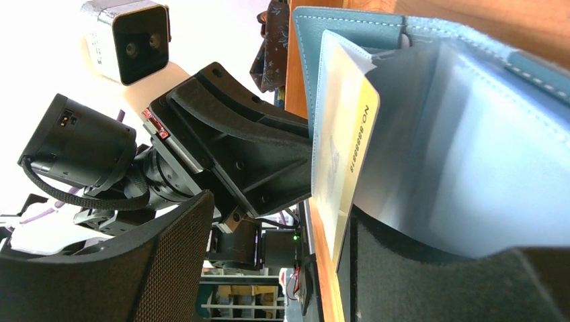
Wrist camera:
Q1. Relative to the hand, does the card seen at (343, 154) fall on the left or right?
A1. right

